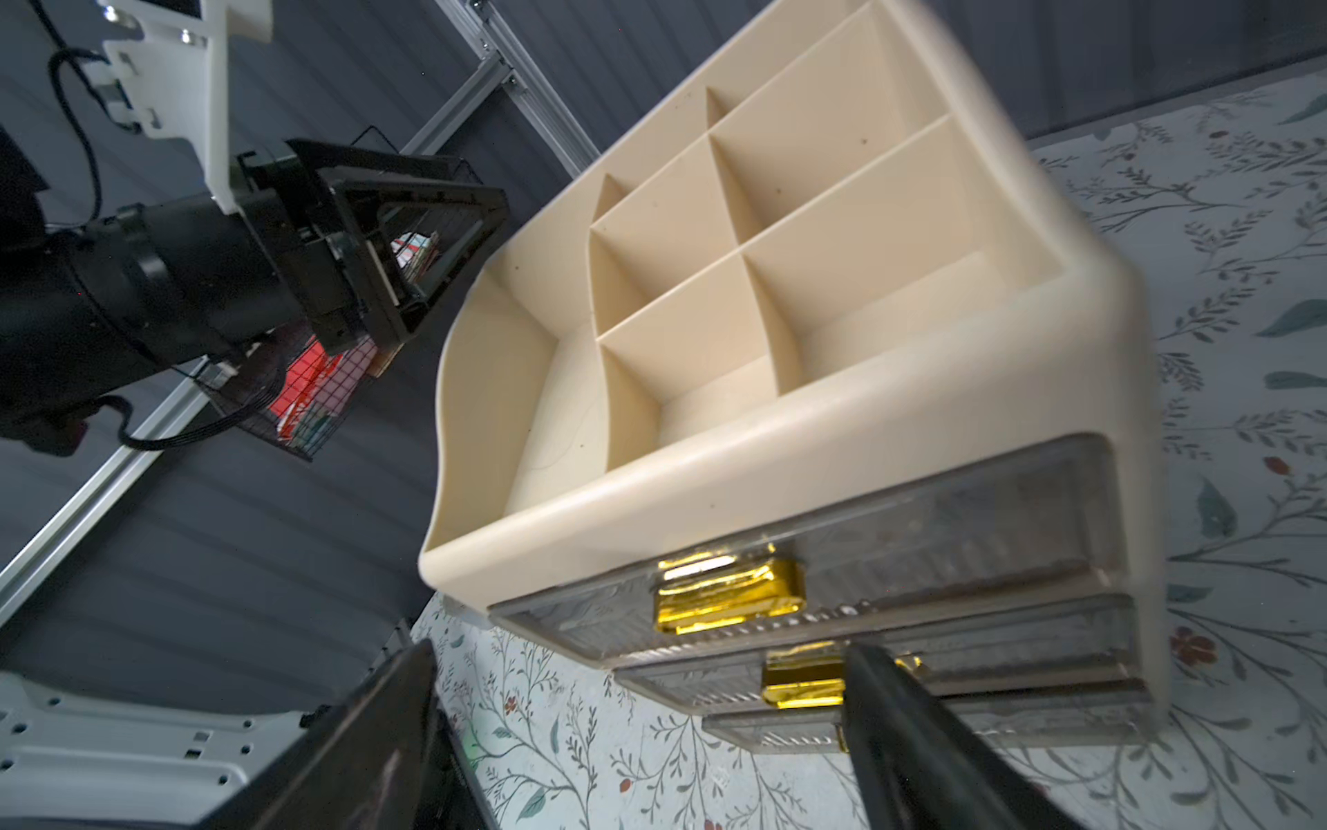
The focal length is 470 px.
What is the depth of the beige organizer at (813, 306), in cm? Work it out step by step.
True span ~ 25.1 cm
Edges: (482, 274), (1151, 369)
Span in pixels = sqrt((1151 - 482)**2 + (369 - 274)**2) = 676 px
Distance from the camera = focal length * true span / span in pixels = 470 * 25.1 / 676 = 17.5 cm
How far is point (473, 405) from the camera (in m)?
0.217
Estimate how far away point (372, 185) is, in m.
0.197
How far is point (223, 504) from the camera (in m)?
0.558
